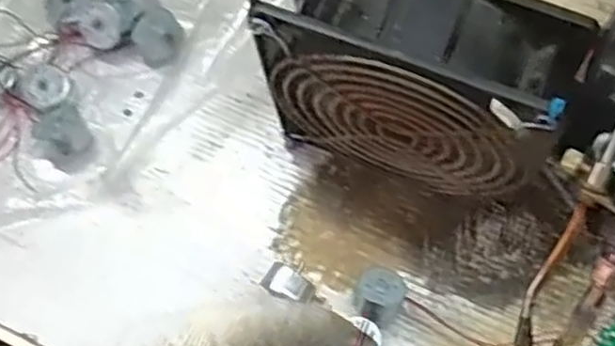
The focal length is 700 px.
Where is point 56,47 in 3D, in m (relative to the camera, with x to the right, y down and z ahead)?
(-0.129, -0.064, 0.387)

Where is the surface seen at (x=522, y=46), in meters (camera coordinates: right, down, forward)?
(0.080, -0.047, 0.260)

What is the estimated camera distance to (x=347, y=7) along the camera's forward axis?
0.26 metres

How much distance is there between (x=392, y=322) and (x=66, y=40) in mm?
224

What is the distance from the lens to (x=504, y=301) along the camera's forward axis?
332 millimetres

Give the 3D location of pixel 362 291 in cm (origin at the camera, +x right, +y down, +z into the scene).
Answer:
(2.6, 5.6, 32.1)

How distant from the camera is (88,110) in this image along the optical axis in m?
0.38

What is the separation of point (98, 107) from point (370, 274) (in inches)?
6.53

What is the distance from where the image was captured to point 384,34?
9.95 inches

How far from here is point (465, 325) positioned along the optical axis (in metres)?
0.33

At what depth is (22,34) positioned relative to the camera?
39.0cm

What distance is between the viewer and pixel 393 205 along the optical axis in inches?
13.90

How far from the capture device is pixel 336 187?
35.7 centimetres

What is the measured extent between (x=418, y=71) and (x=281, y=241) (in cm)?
13.2

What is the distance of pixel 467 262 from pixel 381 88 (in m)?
0.12

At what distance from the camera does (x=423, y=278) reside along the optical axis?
13.29 inches

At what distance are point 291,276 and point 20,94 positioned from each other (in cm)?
16.9
